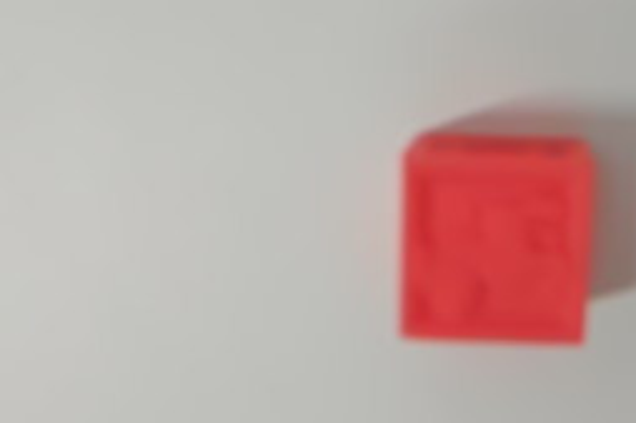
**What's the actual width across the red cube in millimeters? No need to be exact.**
52

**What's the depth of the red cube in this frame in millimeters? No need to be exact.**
356

